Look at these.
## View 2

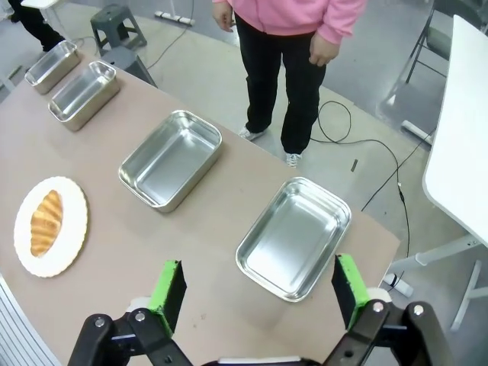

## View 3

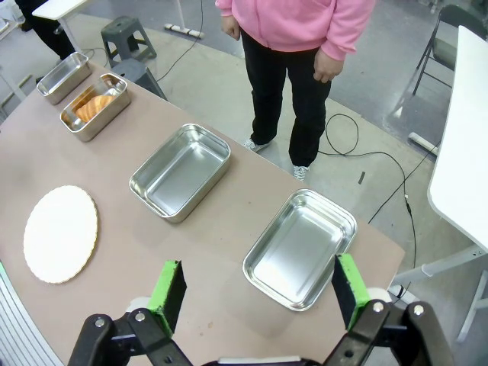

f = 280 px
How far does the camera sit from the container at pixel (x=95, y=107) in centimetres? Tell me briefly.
62.0cm.

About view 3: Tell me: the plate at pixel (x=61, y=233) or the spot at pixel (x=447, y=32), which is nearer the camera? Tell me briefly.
the plate at pixel (x=61, y=233)

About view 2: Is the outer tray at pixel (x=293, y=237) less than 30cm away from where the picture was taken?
No

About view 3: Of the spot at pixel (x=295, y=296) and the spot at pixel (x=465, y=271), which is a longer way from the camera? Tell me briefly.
The spot at pixel (x=465, y=271), it's more distant.

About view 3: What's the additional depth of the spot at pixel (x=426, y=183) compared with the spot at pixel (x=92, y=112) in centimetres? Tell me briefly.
About 86.2cm.

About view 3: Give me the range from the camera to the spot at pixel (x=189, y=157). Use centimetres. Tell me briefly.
It's roughly 56.8cm from the lens.

